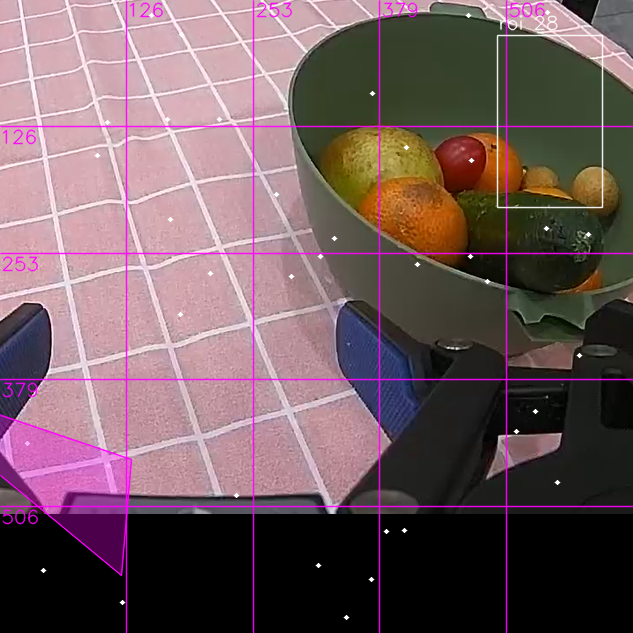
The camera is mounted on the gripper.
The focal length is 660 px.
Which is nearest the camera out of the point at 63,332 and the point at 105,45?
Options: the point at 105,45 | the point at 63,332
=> the point at 63,332
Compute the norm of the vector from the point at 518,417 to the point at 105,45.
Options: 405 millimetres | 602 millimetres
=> 405 millimetres
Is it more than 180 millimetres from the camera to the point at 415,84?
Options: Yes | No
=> Yes
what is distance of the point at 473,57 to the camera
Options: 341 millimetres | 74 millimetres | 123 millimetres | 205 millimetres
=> 341 millimetres
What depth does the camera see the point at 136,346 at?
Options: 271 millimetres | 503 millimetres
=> 271 millimetres
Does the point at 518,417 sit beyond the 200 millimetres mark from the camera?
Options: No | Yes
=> No
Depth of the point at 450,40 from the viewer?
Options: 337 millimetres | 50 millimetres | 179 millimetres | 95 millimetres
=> 337 millimetres
